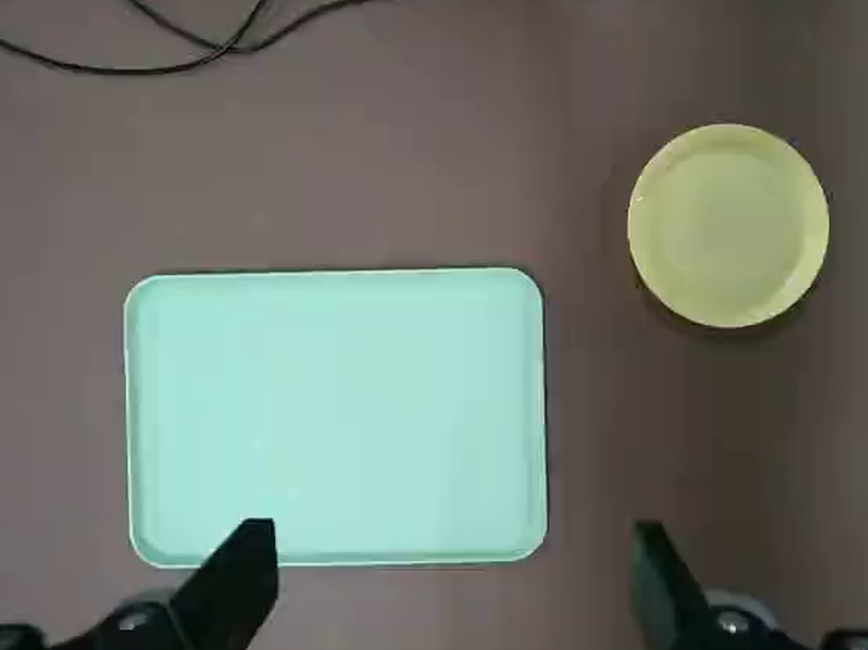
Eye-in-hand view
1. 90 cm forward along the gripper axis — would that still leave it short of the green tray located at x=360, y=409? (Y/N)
N
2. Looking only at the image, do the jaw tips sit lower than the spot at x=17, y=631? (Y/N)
N
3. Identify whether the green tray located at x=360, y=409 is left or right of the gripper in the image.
left
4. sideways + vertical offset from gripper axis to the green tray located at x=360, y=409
left: 11.7 cm, down: 7.0 cm
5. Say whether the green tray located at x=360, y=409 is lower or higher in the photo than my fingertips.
higher
